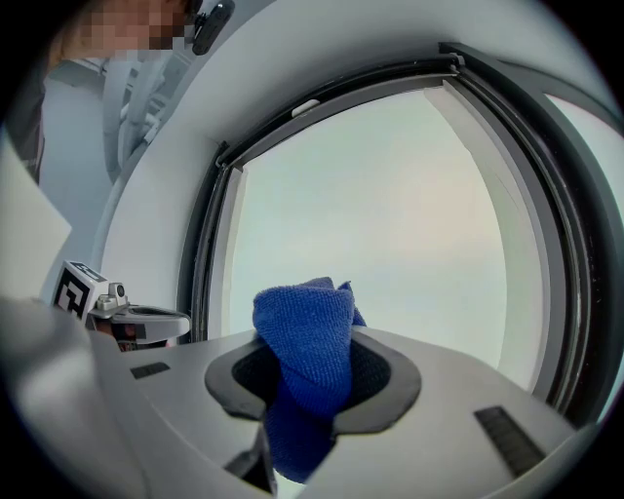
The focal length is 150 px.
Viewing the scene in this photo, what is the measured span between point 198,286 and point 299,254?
1.134 ft

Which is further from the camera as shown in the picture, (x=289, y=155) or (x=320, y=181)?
(x=289, y=155)

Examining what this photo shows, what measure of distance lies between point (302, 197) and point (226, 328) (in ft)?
1.478

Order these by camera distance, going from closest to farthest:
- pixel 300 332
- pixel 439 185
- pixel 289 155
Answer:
pixel 300 332, pixel 439 185, pixel 289 155

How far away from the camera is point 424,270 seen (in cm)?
19.0

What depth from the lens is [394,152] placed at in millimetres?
248

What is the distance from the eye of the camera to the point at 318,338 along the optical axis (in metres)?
0.062

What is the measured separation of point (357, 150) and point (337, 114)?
190 millimetres

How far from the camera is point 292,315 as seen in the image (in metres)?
0.066

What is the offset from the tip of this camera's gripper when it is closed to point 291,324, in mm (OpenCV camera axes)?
(-3, -18, -43)

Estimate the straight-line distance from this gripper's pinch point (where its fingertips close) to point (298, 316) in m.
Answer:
0.046

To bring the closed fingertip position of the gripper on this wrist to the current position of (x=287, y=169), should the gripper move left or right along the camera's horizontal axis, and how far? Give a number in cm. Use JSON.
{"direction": "left", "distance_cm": 6.9}

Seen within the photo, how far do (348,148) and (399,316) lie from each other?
0.362 meters

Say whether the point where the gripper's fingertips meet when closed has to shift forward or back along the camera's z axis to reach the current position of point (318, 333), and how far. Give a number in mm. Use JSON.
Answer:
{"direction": "back", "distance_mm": 44}

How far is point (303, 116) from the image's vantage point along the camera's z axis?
311mm

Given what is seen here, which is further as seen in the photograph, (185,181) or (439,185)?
(185,181)

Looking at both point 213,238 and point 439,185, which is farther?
point 213,238

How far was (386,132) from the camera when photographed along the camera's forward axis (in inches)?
10.41

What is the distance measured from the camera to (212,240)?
43.1cm

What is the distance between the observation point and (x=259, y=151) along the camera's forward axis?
18.76 inches

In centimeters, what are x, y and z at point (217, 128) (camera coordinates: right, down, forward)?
(-39.3, -49.9, 44.2)

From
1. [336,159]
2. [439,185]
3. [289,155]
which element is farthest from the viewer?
[289,155]

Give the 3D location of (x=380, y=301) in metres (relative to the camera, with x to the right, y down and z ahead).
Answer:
(0.106, 0.083, 0.213)

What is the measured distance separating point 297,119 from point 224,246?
453 mm

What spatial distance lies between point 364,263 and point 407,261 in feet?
0.226

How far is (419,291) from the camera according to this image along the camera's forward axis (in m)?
0.187

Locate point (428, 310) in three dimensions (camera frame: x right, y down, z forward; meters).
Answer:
(0.170, 0.091, 0.175)
